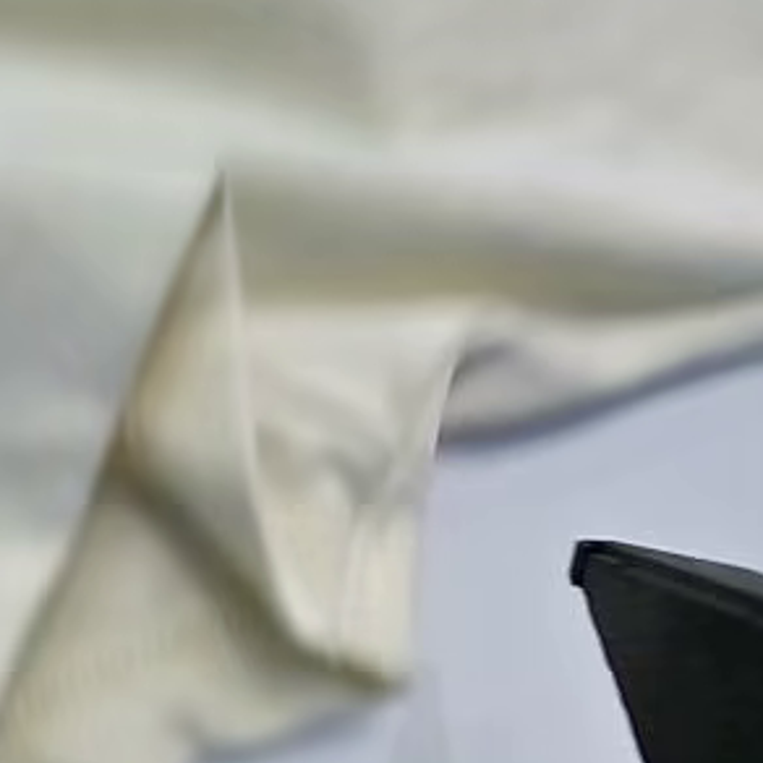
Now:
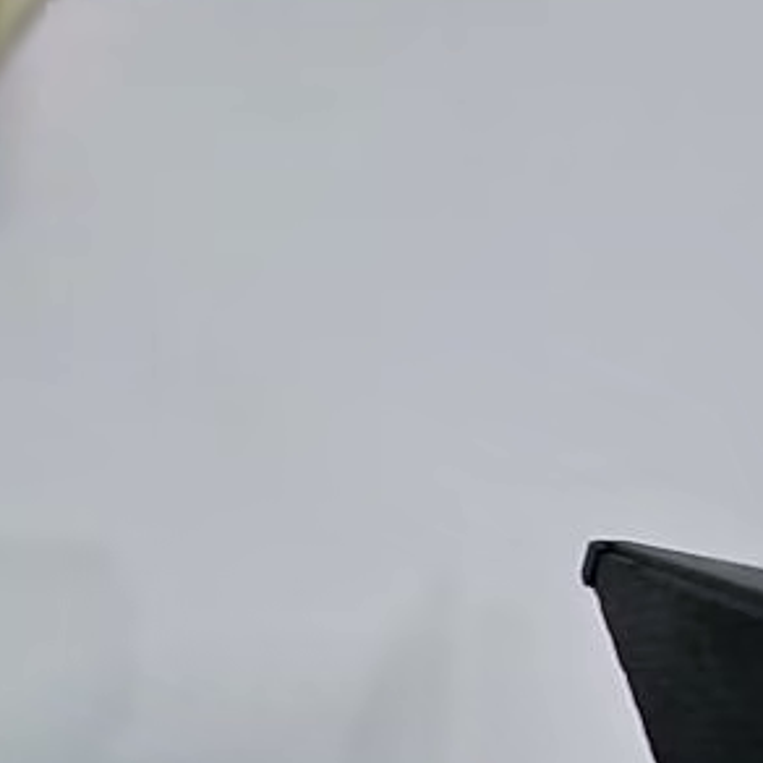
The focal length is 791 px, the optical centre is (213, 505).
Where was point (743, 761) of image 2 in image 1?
on the gripper
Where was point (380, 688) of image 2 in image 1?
out of view
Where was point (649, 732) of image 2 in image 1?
on the gripper
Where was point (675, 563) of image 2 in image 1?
on the gripper
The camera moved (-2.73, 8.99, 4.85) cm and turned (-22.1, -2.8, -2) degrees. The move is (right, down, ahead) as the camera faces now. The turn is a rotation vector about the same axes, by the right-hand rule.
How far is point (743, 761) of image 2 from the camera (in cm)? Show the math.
In image 1: it moves with the camera, so can't triangulate
Estimated depth ≈ 7.2 cm
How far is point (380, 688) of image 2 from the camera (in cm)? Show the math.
In image 1: out of view, so can't triangulate
Estimated depth ≈ 12.4 cm
